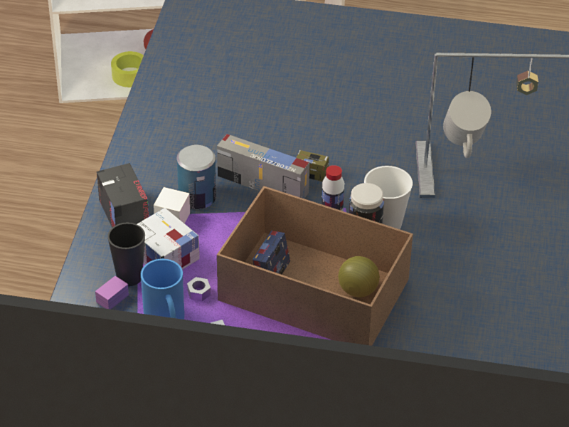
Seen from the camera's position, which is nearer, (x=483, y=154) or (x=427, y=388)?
(x=427, y=388)

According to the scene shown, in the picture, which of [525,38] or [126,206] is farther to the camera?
[525,38]

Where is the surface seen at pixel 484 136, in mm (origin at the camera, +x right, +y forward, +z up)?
(412, 3310, 159)

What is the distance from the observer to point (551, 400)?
2317 millimetres

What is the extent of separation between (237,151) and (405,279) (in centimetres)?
42.8

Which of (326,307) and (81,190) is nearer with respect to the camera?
(326,307)

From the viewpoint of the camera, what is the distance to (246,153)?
3139 millimetres

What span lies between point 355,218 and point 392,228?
2.82 inches

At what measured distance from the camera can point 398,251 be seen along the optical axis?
2970mm

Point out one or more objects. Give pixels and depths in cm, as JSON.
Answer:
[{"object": "mug", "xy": [466, 119], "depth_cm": 307.2}]

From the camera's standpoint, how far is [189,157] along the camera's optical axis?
3.087 meters

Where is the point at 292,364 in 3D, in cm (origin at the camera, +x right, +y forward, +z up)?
(1.2, 236.3, -22.2)

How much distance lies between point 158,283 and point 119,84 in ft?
5.837

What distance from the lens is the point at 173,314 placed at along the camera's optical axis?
283.6 cm

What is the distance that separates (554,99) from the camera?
11.146ft

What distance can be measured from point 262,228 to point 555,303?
0.570 metres

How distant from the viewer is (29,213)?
4.245m

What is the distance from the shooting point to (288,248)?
10.050ft
